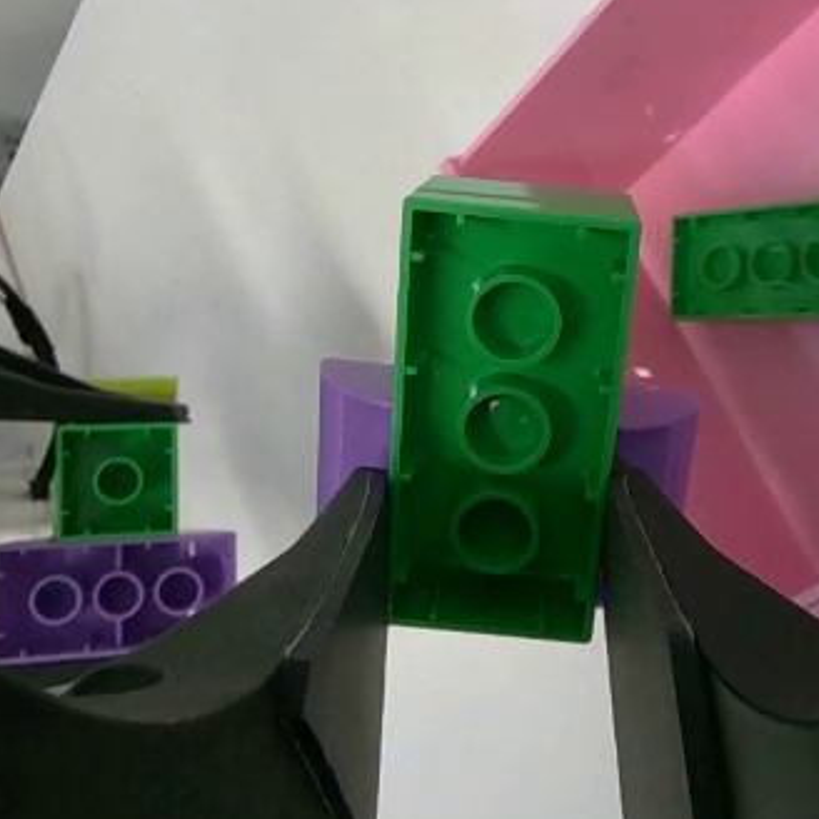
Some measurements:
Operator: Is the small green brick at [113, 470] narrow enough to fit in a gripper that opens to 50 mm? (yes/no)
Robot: yes
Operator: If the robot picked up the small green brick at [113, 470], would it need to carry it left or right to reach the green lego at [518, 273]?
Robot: right
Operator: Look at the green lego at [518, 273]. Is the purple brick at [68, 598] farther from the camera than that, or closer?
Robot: farther
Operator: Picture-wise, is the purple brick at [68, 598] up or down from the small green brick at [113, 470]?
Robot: down
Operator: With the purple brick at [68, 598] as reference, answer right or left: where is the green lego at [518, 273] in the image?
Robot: right
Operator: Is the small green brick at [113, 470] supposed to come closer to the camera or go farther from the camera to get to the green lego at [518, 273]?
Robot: closer
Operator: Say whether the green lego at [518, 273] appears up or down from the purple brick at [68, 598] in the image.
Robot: up
